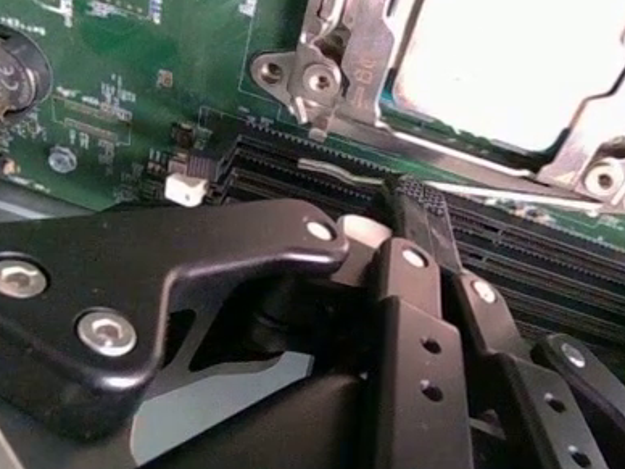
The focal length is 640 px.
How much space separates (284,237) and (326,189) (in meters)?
0.062

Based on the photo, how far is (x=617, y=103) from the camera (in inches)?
5.25

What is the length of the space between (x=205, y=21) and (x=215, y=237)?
0.236 feet

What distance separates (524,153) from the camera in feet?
0.487

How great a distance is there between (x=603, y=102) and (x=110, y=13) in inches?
4.48

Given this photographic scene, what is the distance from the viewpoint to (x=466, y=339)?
0.369 feet

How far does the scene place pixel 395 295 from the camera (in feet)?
0.337

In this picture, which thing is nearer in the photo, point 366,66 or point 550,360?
point 550,360

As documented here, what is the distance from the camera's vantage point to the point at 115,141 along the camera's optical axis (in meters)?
0.177

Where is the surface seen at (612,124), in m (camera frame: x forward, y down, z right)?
(0.136, -0.024, 0.066)

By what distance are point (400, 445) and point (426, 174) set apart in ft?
0.332

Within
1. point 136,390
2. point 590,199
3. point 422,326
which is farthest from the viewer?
point 590,199

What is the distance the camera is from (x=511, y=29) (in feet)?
0.416

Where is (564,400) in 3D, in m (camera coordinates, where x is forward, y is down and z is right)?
(0.093, 0.025, 0.038)

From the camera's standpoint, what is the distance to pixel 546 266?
0.168 metres

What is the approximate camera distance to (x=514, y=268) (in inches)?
6.68

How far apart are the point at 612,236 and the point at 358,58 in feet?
0.267

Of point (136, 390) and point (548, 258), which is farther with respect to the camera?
point (548, 258)

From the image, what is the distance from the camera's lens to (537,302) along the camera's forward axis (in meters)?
0.174

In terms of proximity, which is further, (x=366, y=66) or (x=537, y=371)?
(x=366, y=66)

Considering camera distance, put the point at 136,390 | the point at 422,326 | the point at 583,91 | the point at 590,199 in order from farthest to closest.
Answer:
the point at 590,199 → the point at 583,91 → the point at 422,326 → the point at 136,390

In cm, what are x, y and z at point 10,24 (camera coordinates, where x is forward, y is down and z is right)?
(16.2, -5.1, -7.4)

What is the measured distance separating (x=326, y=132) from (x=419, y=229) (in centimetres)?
3.9
